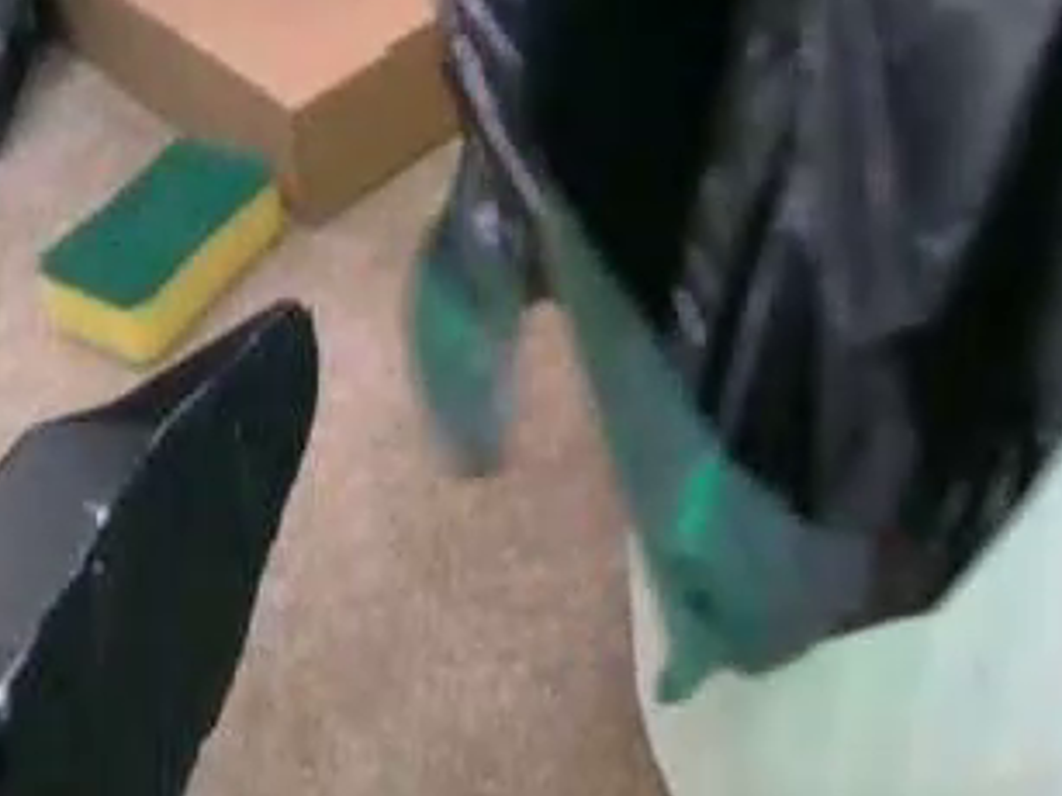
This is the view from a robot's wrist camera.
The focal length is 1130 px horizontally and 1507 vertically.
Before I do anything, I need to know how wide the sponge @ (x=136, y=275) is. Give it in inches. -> 2.9 in
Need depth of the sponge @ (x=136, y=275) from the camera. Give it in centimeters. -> 54.6 cm
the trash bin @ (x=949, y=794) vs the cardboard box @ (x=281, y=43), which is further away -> the cardboard box
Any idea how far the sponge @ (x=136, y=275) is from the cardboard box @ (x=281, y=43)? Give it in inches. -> 5.5 in
